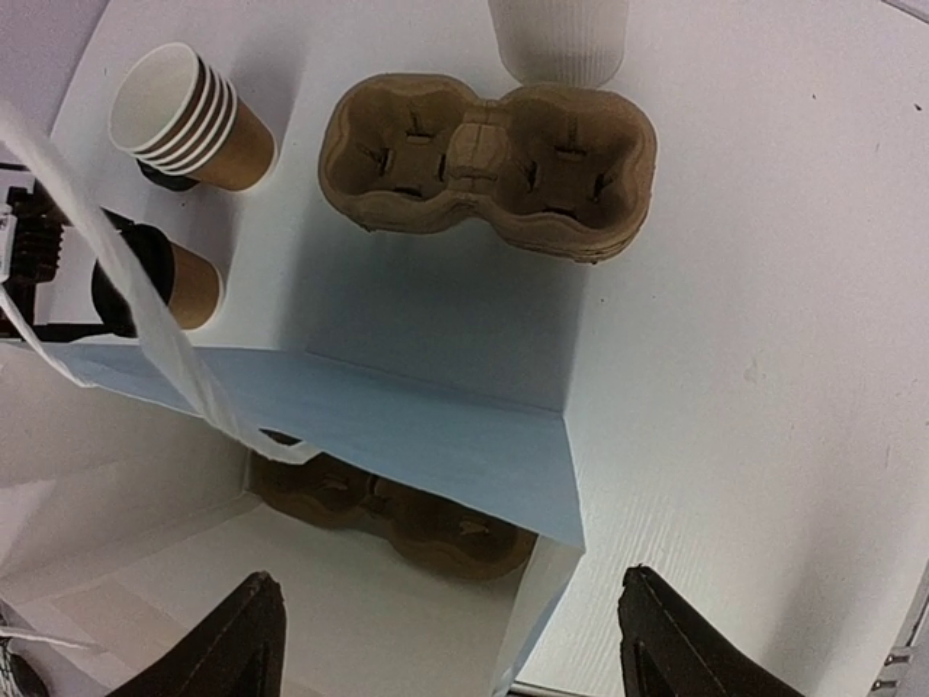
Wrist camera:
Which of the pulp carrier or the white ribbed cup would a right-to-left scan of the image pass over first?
The white ribbed cup
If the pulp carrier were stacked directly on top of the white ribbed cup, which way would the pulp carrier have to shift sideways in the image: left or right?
Right
